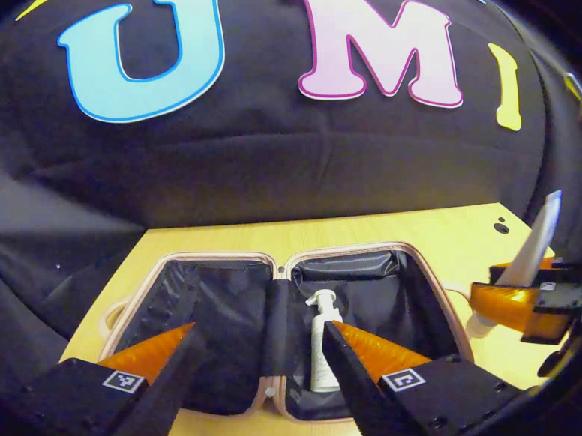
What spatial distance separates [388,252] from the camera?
1.343ft

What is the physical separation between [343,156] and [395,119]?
0.14 metres

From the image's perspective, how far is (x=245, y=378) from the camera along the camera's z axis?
0.23m

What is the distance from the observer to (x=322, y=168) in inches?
18.75

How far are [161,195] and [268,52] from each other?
410 millimetres

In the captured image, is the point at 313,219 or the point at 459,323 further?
the point at 313,219

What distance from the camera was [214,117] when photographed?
0.36 metres

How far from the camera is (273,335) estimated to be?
26.6 centimetres

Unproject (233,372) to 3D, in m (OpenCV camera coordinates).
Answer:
(-0.065, 0.215, 0.234)

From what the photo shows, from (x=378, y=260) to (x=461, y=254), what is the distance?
0.25 meters

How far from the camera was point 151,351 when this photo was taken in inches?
3.59

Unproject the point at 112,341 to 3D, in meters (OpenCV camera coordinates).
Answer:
(-0.244, 0.200, 0.227)

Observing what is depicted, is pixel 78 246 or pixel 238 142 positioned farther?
pixel 78 246

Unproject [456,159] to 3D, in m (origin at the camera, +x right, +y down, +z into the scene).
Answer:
(0.410, -0.161, 0.476)

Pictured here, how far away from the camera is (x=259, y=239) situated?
1.890ft

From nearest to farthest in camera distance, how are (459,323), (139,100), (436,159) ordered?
(459,323)
(139,100)
(436,159)

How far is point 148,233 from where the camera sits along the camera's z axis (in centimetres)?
62.3

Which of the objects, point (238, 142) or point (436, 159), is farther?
point (436, 159)

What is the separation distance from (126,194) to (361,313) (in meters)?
0.57

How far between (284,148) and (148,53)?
0.32 m

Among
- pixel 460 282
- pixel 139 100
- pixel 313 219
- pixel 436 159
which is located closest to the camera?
pixel 139 100

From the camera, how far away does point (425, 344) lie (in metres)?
0.27

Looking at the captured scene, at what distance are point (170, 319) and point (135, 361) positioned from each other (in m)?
0.28
